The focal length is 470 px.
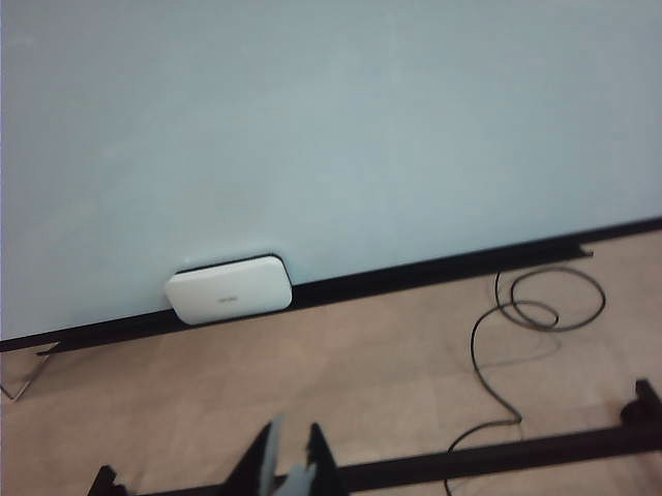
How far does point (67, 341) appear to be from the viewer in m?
0.56

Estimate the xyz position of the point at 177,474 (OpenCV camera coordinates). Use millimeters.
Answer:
(-400, 573, 1185)

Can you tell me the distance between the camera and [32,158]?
44.9 cm

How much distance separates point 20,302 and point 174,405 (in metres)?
0.94

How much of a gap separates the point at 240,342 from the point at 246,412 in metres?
0.30

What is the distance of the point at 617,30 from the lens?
1.210 ft

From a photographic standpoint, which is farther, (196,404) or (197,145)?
(196,404)

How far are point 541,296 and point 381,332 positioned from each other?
1.541 ft

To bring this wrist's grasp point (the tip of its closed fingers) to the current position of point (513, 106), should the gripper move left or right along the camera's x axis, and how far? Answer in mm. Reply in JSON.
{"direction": "right", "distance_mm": 160}

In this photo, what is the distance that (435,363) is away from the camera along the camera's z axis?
1.25 m

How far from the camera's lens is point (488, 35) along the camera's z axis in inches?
14.76

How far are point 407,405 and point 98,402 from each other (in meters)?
0.99

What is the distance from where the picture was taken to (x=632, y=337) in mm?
1150

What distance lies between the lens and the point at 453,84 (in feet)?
1.30

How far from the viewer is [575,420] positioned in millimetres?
1014

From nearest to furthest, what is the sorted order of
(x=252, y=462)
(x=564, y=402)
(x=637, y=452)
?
1. (x=252, y=462)
2. (x=637, y=452)
3. (x=564, y=402)

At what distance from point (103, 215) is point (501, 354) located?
1.03 m

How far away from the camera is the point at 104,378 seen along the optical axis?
5.226ft

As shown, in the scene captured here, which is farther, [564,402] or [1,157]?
[564,402]

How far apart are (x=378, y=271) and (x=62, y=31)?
1.167 feet

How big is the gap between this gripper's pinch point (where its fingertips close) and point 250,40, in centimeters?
35.9

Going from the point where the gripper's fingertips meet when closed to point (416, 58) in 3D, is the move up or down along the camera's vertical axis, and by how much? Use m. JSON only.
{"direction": "up", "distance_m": 0.191}

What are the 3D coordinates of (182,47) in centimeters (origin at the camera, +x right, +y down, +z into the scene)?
(-12.7, -16.4, 38.9)

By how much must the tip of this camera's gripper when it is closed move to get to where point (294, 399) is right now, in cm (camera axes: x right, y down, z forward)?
(-10.7, 38.0, 118.7)

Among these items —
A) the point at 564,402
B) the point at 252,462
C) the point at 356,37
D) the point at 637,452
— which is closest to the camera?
the point at 252,462

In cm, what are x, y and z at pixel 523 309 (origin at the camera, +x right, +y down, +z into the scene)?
(52.4, 17.7, 132.4)
